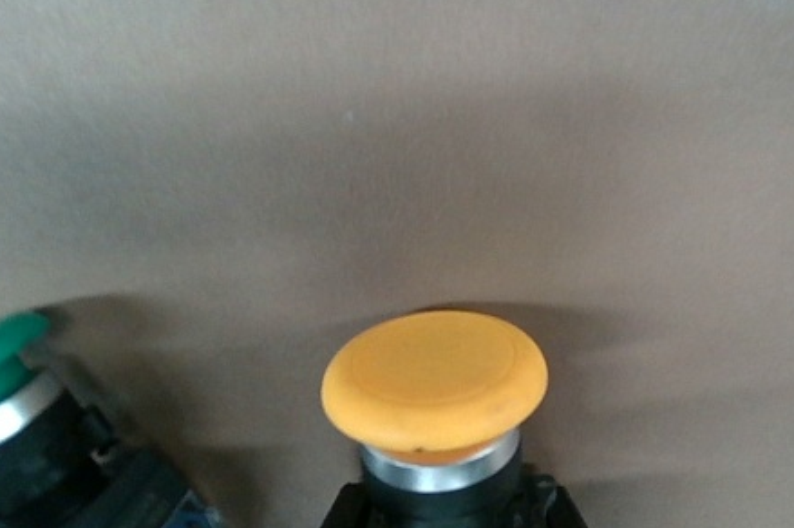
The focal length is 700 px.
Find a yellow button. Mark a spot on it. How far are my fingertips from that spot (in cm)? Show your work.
Where the fingertips would meet: pixel (459, 522), depth: about 16.4 cm
Yellow button: pixel (438, 380), depth: about 11.8 cm
Ahead = object depth - fingertip depth = 11.8 - 16.4 = -4.6 cm
Right of the fingertips: about -0.1 cm
Down from the fingertips: about -4.2 cm
Straight-line distance = sqrt(ahead^2 + right^2 + down^2) = sqrt((-4.6)^2 + (-0.1)^2 + (-4.2)^2) = 6.2 cm
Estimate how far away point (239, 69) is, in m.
0.13
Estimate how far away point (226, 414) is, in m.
0.15
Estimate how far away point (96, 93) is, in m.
0.13
